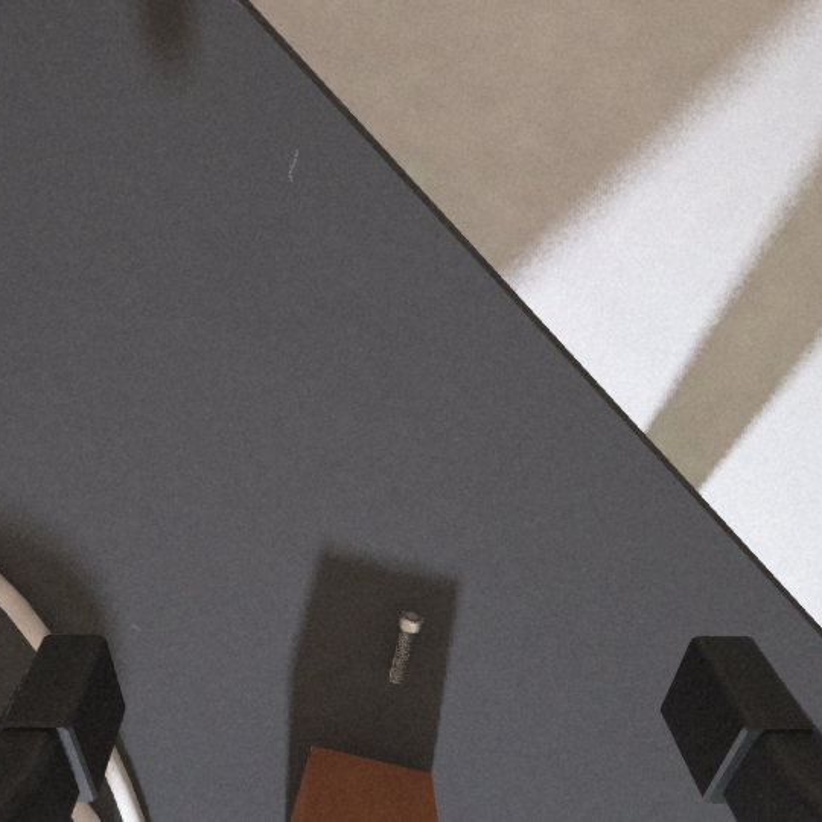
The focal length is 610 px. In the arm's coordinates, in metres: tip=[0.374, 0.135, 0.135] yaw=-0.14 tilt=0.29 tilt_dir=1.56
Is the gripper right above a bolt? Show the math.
Bolt: at (404, 643)
Where the gripper would land: (383, 520)
Gap right in the image ≈ 0.007 m
Gap up in the image ≈ -0.034 m
Image right, in the arm's axes = (cos(yaw), sin(yaw)) = (cos(-0.14), sin(-0.14)) = (0.990, -0.140)
Image up, in the arm's axes = (-sin(yaw), cos(yaw)) = (0.140, 0.990)
Move = gap right * image right + gap up * image up = 0.007 * (0.990, -0.140) + (-0.034) * (0.140, 0.990) = (0.002, -0.035) m
Target = tip + move = (0.374, 0.135) + (0.002, -0.035) = (0.376, 0.100) m
Length of the move = sqrt(0.002^2 + (-0.035)^2) = 0.035 m
Lined up (within 0.02 m)? 0.035 >= 0.02, so no
